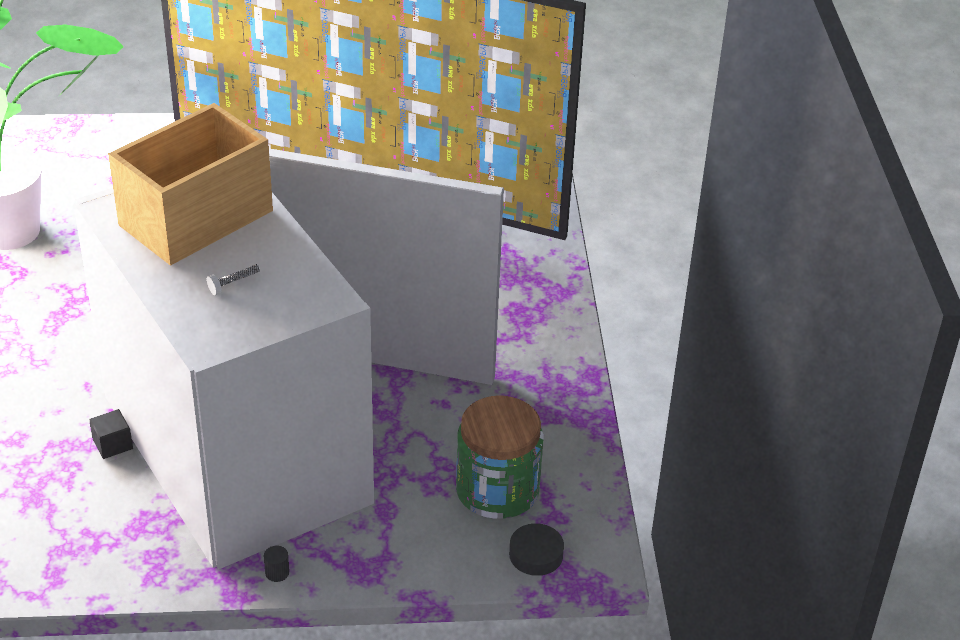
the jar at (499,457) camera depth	5 ft.
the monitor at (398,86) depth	6 ft.
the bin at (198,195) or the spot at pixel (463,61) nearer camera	The bin at (198,195).
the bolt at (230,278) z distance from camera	5 ft.
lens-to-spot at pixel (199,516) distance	5 ft.
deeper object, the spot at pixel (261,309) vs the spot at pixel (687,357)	The spot at pixel (687,357).
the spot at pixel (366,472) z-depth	6 ft.
